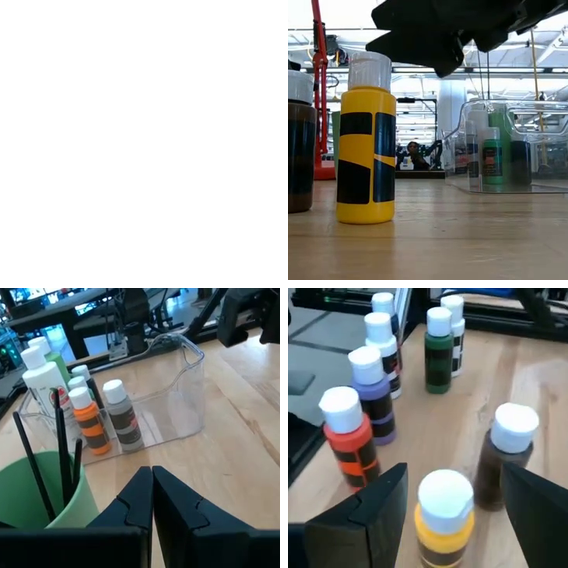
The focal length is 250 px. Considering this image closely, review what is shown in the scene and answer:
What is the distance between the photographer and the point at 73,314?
1085mm

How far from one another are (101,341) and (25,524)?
976 millimetres

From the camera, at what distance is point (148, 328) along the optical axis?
0.701m

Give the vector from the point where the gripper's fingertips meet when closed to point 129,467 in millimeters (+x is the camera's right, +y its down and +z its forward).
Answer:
(-19, 34, 239)

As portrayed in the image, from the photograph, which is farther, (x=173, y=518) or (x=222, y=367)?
(x=222, y=367)

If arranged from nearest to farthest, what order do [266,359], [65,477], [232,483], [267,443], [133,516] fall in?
[133,516] → [65,477] → [232,483] → [267,443] → [266,359]

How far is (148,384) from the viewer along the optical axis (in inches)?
21.68

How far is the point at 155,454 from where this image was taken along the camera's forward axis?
0.357 metres

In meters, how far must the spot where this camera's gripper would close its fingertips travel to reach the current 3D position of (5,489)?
0.141

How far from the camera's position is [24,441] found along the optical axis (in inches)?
7.62

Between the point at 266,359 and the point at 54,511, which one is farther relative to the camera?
the point at 266,359

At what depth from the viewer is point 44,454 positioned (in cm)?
20.0

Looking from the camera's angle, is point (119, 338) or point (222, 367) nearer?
point (222, 367)

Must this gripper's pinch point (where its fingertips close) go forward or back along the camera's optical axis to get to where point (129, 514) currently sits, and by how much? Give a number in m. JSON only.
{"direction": "back", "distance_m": 0.046}

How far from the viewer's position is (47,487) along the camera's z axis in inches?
8.23

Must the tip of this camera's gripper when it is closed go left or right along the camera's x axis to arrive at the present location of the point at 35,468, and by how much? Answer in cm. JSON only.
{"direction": "left", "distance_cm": 8.8}

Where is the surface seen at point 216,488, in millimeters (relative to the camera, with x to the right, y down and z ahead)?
(85, 68, 286)

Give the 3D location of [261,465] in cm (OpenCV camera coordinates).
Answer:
(14.0, 4.4, 29.6)

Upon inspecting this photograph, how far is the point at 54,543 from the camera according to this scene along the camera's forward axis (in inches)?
1.37

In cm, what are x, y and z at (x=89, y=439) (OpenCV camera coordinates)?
(-7.4, 1.6, 36.2)

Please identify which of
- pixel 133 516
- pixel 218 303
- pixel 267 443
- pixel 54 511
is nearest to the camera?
pixel 133 516

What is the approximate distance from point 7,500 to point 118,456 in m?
0.195

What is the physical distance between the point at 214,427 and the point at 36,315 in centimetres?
108.5

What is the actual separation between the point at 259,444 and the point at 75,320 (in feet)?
3.337

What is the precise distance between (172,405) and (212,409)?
0.348ft

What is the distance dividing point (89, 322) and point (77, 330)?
64 millimetres

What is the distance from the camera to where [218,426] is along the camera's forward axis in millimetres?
374
